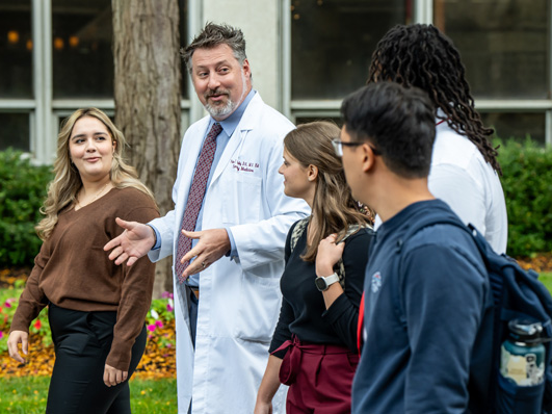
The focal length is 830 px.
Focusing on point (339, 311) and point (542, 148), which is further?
point (542, 148)

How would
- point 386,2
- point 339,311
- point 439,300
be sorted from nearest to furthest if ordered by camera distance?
point 439,300
point 339,311
point 386,2

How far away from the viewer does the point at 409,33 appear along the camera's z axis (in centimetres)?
241

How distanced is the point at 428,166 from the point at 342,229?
1.11m

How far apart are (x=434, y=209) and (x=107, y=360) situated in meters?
2.17

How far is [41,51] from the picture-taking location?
1106 centimetres

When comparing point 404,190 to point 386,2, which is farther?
point 386,2

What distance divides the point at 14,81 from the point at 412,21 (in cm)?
556

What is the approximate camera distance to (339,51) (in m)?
11.6

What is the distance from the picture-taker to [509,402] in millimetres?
1860

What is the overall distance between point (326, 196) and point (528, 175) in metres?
8.14

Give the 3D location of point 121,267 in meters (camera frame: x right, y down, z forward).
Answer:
(-0.72, 0.28, 3.89)

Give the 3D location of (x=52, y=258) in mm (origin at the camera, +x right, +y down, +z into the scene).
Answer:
(-1052, 242, 3915)

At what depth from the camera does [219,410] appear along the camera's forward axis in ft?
12.1

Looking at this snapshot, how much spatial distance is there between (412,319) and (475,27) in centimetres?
1071

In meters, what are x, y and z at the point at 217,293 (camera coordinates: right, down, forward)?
(-0.26, 0.39, 3.72)

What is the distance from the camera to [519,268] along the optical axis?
1878 mm

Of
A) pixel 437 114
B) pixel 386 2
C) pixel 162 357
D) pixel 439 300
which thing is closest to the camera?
pixel 439 300

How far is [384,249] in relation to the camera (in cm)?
201

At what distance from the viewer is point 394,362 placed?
6.34 feet

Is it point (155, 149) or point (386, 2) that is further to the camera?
point (386, 2)

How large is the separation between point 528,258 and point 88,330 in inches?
320

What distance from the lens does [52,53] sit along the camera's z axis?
11.2 metres
